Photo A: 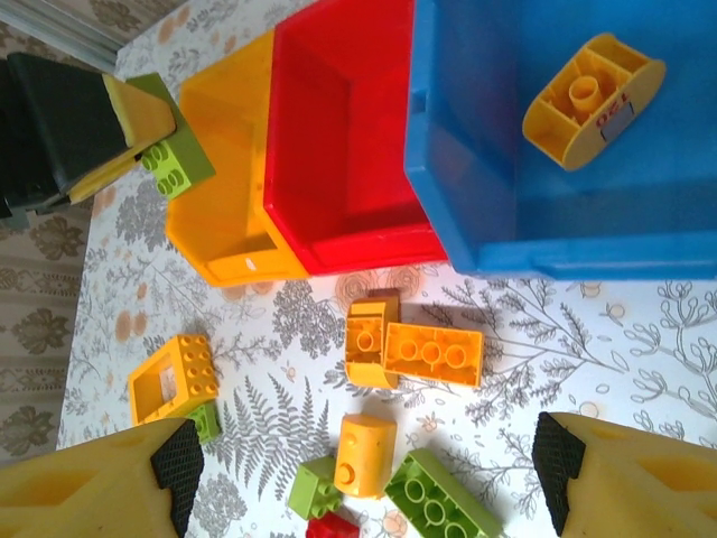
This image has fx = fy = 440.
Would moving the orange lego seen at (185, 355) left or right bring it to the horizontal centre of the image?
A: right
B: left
A
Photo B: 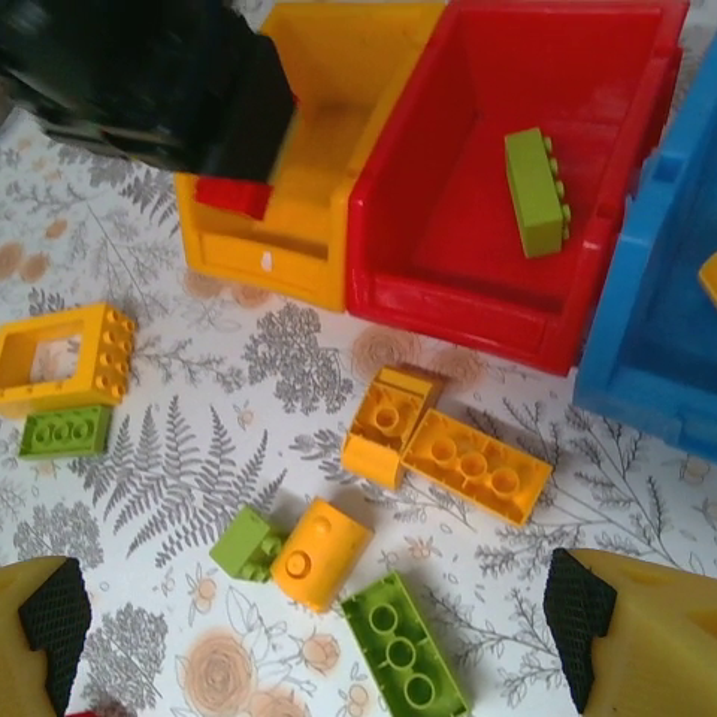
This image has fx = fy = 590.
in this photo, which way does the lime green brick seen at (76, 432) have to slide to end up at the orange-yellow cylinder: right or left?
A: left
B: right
B
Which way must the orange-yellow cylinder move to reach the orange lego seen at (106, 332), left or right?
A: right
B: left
B
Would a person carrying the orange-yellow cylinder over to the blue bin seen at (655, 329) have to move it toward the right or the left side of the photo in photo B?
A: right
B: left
A
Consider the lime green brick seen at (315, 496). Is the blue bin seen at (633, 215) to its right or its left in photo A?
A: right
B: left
A
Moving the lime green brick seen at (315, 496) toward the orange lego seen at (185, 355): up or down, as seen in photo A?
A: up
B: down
A
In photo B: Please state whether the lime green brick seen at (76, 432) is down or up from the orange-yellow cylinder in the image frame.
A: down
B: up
B
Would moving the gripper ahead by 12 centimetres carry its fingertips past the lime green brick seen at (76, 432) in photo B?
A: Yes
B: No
B
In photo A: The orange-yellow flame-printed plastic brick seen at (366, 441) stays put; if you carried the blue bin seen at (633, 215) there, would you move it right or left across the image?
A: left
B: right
A
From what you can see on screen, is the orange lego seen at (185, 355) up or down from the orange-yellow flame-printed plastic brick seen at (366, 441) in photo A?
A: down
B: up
B
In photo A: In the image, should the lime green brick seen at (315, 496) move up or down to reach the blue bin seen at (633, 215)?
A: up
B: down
A
